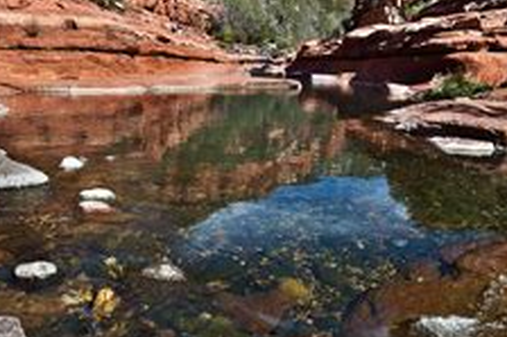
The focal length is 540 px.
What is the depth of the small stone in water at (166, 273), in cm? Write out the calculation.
Edges: (142, 272), (184, 273)
Real size ≈ 36.8 cm
Apparent size = √((184 - 142)² + (273 - 272)²) = 42 px
Distance = focal length × real size / apparent size = 540 × 36.8 / 42 = 473.1 cm
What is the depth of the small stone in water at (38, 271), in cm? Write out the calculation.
Edges: (13, 270), (57, 270)
Real size ≈ 37.2 cm
Apparent size = 57 - 13 = 44 px
Distance = focal length × real size / apparent size = 540 × 37.2 / 44 = 456.5 cm
